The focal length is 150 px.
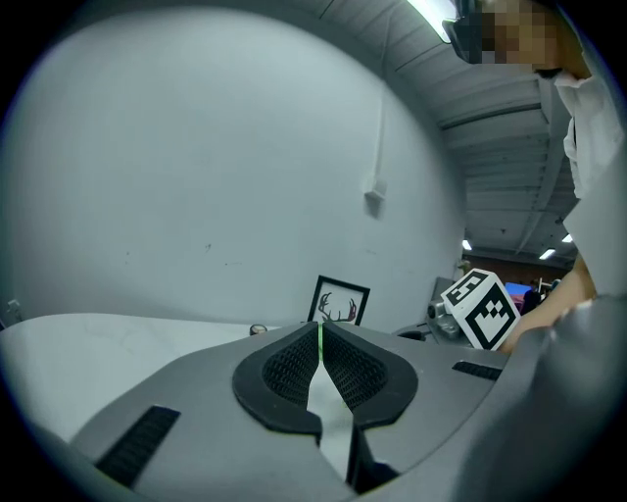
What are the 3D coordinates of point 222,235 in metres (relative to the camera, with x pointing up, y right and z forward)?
(0.042, -0.246, 0.360)

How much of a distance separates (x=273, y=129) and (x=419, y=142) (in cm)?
101.2

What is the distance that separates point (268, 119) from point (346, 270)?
1.928 feet

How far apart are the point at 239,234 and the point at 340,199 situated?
0.355 meters

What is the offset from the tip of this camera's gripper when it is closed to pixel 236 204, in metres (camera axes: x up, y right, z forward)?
(0.181, -0.220, 0.257)

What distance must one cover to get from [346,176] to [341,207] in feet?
0.397

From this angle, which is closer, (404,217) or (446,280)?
(404,217)

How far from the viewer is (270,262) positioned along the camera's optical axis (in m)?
0.428

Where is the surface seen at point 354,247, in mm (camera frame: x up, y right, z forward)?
(15, 154, 563)

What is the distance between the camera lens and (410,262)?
0.781 m

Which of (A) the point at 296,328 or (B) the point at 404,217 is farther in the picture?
(B) the point at 404,217

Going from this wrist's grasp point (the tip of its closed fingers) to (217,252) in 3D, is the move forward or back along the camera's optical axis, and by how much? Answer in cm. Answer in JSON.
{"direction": "forward", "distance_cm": 24.8}

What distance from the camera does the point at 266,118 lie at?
36.0cm

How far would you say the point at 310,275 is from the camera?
1.606ft

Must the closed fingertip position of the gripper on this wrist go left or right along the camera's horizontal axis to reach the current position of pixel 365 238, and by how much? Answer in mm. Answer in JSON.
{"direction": "right", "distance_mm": 203}

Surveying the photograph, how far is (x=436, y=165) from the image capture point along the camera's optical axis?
0.903 meters

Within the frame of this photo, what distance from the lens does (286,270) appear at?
0.452 meters

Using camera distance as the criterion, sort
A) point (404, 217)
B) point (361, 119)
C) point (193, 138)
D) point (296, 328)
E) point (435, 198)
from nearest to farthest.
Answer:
1. point (296, 328)
2. point (193, 138)
3. point (361, 119)
4. point (404, 217)
5. point (435, 198)

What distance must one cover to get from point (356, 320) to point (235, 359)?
1.310ft

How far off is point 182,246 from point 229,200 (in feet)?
0.578

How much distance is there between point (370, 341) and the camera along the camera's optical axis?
75 mm

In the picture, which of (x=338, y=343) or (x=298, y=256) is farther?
(x=298, y=256)

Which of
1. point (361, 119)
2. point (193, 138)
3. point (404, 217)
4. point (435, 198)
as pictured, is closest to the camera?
point (193, 138)

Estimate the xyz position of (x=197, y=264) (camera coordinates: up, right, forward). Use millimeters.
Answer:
(-34, -313, 336)

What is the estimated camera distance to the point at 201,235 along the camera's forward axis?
13.16 inches

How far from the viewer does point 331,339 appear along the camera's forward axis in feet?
0.299

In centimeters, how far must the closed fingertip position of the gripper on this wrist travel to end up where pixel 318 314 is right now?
33.8
